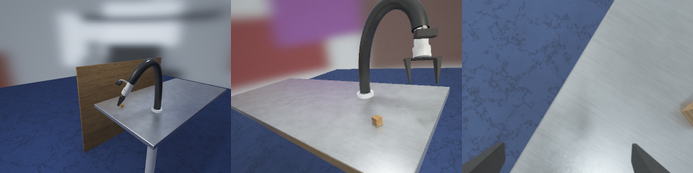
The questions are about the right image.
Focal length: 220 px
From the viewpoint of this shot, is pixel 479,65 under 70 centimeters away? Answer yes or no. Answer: No
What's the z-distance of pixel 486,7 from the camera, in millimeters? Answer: 1188 millimeters
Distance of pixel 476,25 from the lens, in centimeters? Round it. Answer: 116 centimeters
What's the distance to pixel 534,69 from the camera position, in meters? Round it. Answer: 1.12 meters
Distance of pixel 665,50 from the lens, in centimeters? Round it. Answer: 29 centimeters
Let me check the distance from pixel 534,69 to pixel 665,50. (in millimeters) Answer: 900 millimeters
